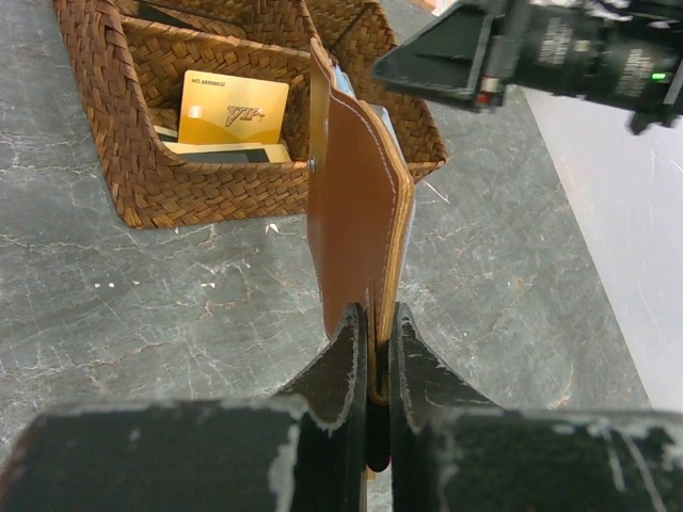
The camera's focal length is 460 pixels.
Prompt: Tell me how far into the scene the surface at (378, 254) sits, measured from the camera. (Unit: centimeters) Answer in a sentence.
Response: The distance from the camera to the surface at (378, 254) comes out to 12.4 cm.

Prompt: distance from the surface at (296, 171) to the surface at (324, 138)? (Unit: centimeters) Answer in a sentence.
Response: The surface at (324, 138) lies at a distance from the surface at (296, 171) of about 14.0 cm.

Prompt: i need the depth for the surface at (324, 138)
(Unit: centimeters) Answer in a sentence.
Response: The estimated depth of the surface at (324, 138) from the camera is 16.9 cm.

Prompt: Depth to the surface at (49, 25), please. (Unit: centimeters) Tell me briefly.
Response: The depth of the surface at (49, 25) is 32.4 cm.

